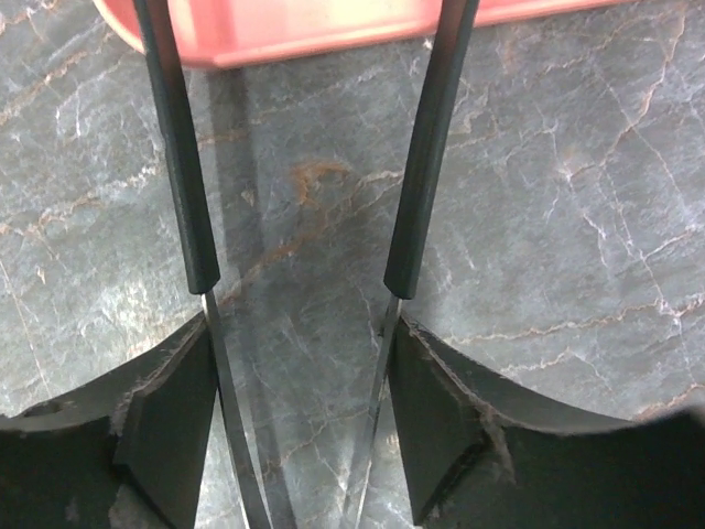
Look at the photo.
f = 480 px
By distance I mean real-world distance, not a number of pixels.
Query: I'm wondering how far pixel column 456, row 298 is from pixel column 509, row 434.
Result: Approximately 9.6 cm.
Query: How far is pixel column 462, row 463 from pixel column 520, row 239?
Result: Approximately 9.4 cm.
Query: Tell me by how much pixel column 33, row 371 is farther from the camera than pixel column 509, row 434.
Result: Approximately 8.5 cm.
